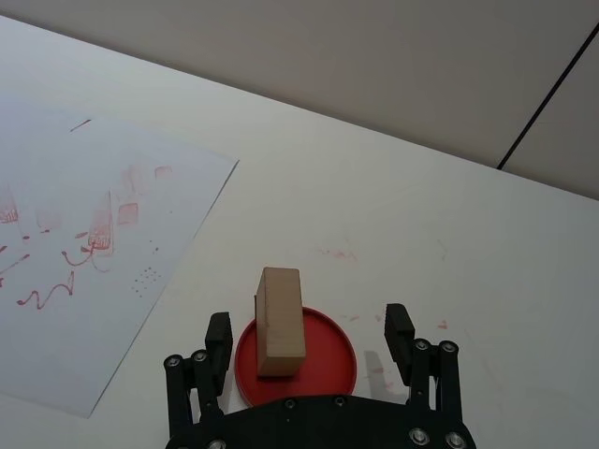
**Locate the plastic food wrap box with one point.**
There isn't a plastic food wrap box in this view.

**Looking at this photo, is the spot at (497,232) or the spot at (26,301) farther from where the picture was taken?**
The spot at (497,232).

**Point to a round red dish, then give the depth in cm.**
(323,359), 20.7 centimeters

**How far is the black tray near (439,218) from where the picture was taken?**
I can't spot any black tray.

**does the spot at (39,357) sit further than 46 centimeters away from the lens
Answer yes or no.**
No.

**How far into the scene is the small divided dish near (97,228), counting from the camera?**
This photo doesn't show any small divided dish.

